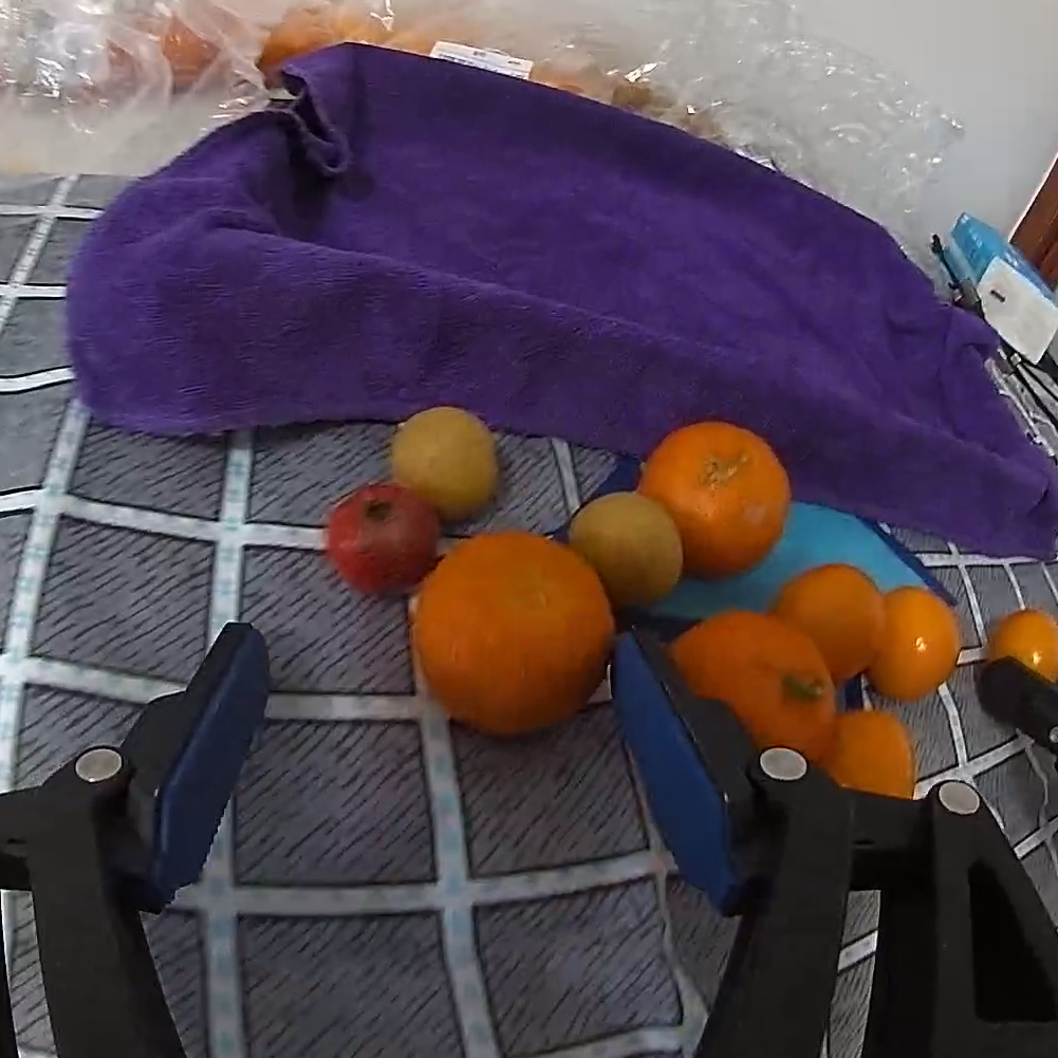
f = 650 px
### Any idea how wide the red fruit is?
~0.9 inches

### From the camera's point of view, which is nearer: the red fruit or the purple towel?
the red fruit

